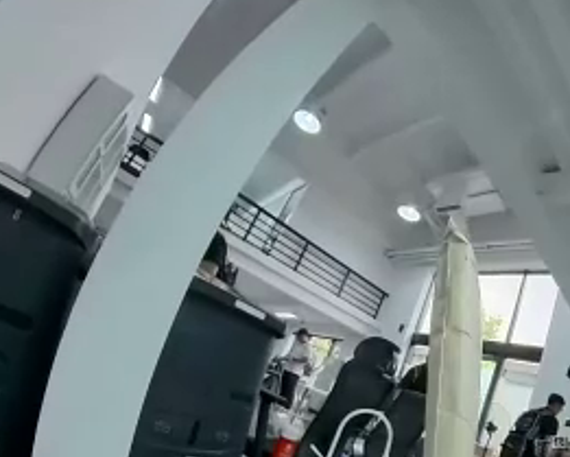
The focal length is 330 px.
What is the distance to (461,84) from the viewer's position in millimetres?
1492

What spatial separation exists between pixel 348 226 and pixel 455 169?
2574mm

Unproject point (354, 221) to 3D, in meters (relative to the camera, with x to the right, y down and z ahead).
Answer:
(1.461, -0.175, 7.397)

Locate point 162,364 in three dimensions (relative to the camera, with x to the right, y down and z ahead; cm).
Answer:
(-39.7, 38.0, 102.7)

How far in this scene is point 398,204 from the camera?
281.79 inches

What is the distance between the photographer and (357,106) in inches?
233.55

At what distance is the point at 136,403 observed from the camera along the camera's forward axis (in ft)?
2.36

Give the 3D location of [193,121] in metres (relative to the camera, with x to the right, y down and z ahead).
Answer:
(-0.224, -0.257, 0.890)

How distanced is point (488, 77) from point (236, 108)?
133.1 cm

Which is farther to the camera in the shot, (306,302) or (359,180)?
(359,180)

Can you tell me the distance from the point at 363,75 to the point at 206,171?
5.25 meters

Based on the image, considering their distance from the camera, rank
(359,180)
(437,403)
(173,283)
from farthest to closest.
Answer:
(359,180) → (173,283) → (437,403)

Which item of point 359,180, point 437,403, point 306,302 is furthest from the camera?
point 359,180

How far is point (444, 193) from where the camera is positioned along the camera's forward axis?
5.71 m

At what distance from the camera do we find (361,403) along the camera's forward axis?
1.36 m

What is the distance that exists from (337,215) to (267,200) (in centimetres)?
142.5

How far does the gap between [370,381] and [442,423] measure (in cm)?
148.3

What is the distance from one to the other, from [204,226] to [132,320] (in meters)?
0.26

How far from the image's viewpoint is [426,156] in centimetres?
575.8

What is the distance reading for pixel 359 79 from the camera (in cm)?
552.9

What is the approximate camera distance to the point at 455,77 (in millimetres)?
1492

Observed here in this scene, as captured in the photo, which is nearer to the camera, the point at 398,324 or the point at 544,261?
the point at 544,261

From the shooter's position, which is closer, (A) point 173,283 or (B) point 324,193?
(A) point 173,283
